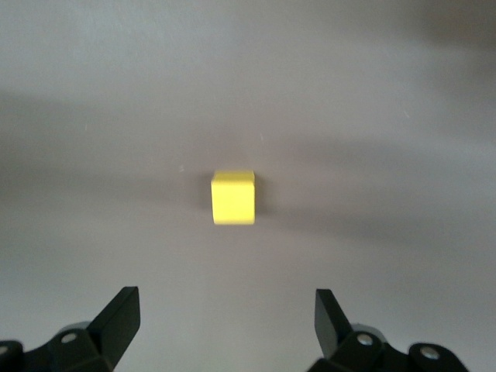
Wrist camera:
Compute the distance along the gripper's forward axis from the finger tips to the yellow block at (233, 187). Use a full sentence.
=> The remaining forward travel before the fingers are even with the yellow block at (233, 187) is 190 millimeters.
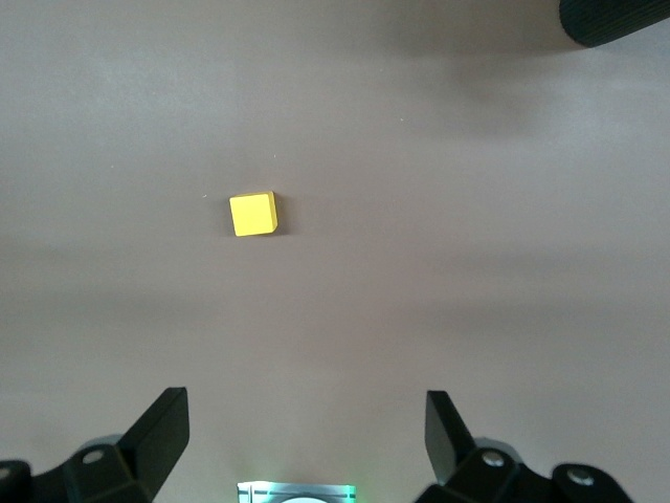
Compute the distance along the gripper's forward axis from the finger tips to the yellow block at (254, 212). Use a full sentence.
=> The remaining forward travel before the fingers are even with the yellow block at (254, 212) is 365 millimeters.
